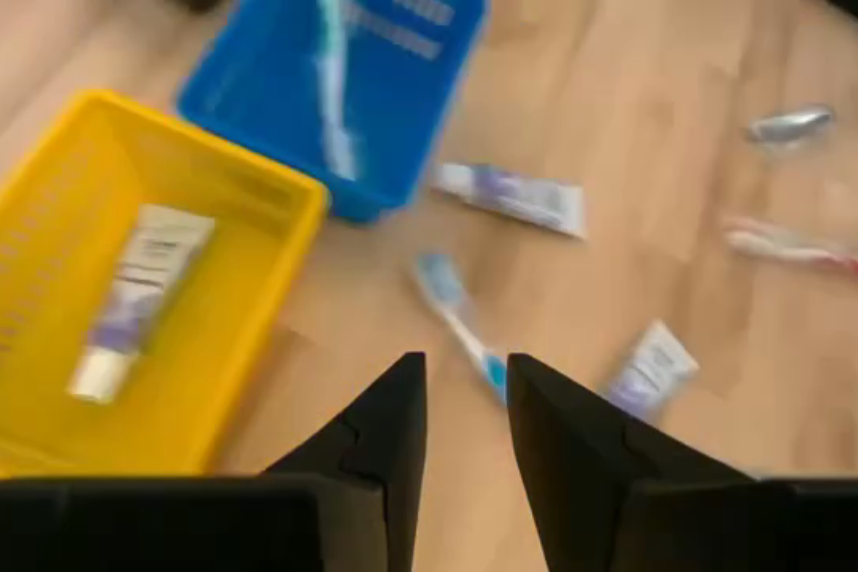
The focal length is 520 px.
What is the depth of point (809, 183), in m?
0.403
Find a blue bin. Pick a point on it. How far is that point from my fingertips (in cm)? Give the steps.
Where the fingertips would meet: at (469, 380), depth ≈ 11.0 cm
Blue bin: at (250, 94), depth ≈ 29.3 cm
Forward = object depth - fingertip depth = 29.3 - 11.0 = 18.3 cm
Right of the fingertips ≈ -10.8 cm
Down from the fingertips ≈ -13.1 cm
Total distance = √(forward² + right² + down²) = √(18.3² + (-10.8)² + (-13.1)²) = 25.0 cm
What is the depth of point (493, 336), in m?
0.292
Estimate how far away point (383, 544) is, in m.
0.062
